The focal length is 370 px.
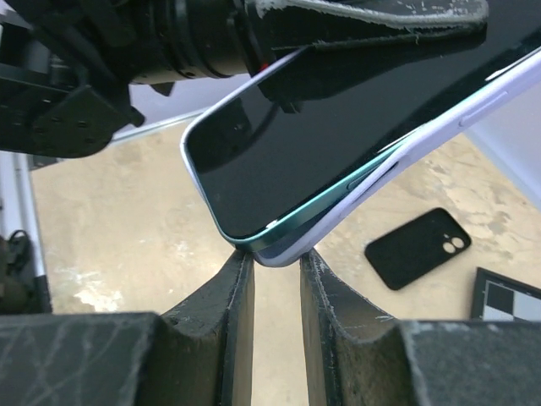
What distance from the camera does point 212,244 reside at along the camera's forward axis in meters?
0.522

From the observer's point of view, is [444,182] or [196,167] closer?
[196,167]

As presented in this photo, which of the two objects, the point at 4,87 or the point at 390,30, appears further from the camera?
the point at 4,87

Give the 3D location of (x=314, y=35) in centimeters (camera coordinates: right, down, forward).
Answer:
(1.7, -6.4, 14.1)

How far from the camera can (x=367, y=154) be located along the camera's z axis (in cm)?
11.3

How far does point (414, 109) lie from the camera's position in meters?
0.116

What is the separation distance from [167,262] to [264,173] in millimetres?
418

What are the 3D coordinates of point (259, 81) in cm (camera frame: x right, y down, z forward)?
(-0.4, -5.0, 15.2)

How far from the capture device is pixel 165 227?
53.7cm

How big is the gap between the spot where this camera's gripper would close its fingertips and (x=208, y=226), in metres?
0.402

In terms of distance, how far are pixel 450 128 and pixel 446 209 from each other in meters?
0.496

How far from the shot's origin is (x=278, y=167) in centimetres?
12.3

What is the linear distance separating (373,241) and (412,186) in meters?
0.129

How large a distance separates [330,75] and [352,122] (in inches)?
1.06

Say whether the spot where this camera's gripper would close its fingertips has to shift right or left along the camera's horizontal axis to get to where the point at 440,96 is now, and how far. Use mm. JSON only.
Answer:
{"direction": "right", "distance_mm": 51}

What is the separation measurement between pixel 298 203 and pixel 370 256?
0.425 metres

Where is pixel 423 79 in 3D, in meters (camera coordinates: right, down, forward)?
(0.051, -0.041, 0.121)

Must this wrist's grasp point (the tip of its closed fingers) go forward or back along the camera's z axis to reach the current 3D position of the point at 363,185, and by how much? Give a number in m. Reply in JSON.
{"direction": "back", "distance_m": 0.035}

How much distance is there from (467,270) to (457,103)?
0.464m

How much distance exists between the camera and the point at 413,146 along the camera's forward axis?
110 millimetres

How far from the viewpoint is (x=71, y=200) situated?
562 millimetres

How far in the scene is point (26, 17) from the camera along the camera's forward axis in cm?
18.4

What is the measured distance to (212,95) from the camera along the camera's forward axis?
0.694 meters

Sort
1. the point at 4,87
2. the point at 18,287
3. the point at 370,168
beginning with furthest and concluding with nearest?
the point at 18,287
the point at 4,87
the point at 370,168

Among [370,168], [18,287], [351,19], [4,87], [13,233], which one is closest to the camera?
[370,168]

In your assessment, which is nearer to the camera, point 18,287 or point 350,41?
point 350,41

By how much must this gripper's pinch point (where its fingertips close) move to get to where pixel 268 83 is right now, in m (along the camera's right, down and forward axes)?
(-0.004, -0.076, 0.001)
